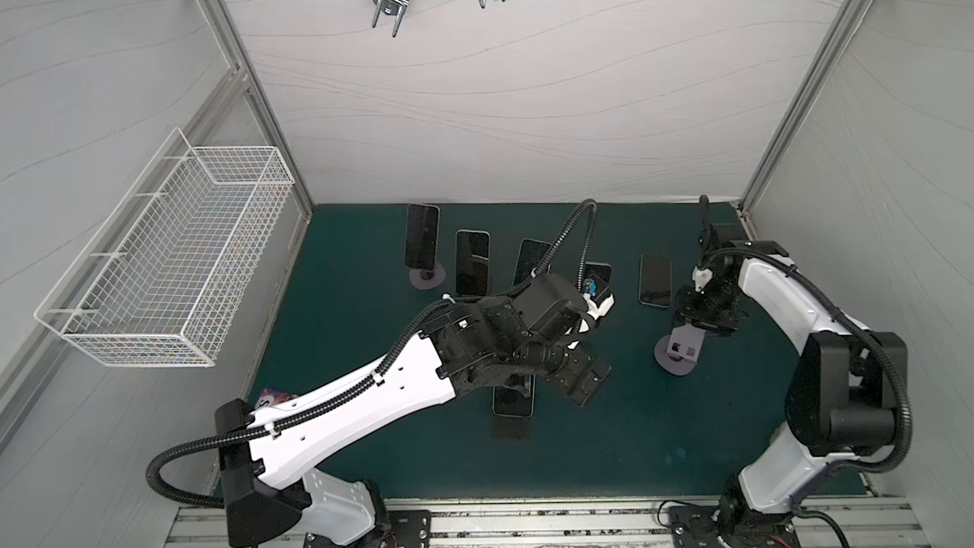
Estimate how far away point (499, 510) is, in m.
0.783
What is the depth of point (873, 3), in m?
0.853
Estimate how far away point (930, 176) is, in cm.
75.0
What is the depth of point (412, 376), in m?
0.436
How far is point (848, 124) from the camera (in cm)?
92.3
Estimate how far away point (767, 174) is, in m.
1.173
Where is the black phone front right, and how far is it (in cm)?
(656, 271), 110.3 cm
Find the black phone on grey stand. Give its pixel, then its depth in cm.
(536, 251), 97.4 cm
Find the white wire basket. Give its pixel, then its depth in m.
(160, 288), 0.687 m
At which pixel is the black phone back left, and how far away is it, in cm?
(423, 253), 102.8 cm
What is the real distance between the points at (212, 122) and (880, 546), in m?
1.340
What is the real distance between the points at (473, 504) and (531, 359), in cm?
43.4
